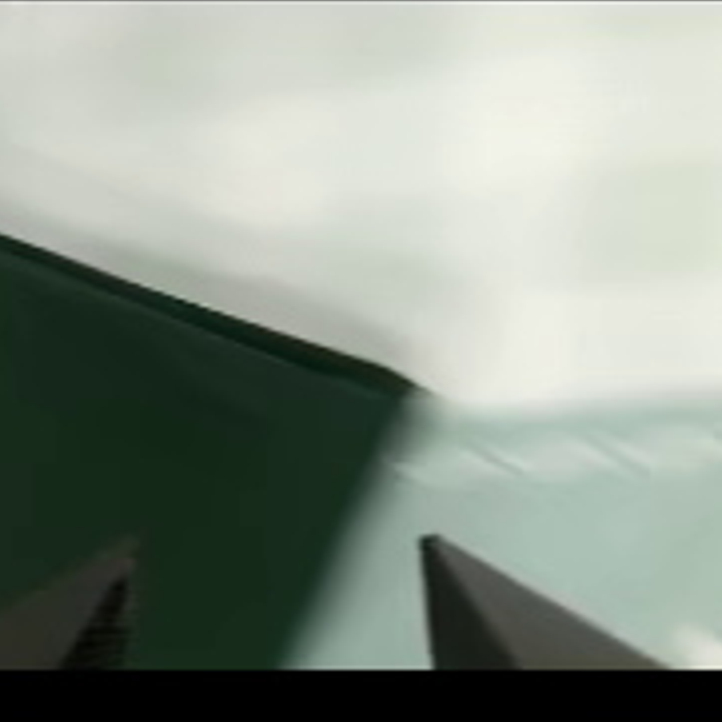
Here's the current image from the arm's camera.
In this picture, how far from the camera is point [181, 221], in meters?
I'd say 0.33 meters.

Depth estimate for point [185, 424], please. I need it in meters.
Around 0.33 meters.

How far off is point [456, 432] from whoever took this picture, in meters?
It's about 0.31 meters away.

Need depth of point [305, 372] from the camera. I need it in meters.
Looks like 0.32 meters.

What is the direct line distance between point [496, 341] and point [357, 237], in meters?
0.06 meters

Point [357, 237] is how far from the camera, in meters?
0.31 meters or so.

